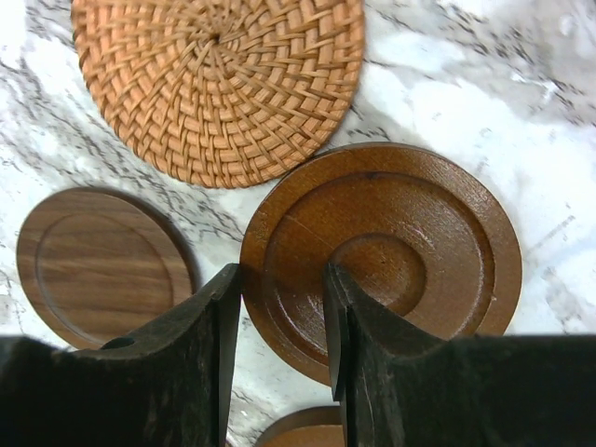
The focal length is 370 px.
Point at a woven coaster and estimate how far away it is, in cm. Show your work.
Location: (224, 92)
Endpoints: (91, 94), (352, 94)
Size in the image = 352 - 91 = 261 px
True size: about 10.1 cm
Distance = focal length * true size / size in the image = 370 * 10.1 / 261 = 14.3 cm
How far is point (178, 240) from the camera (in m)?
0.162
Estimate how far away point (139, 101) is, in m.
0.140
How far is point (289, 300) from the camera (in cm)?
15.5
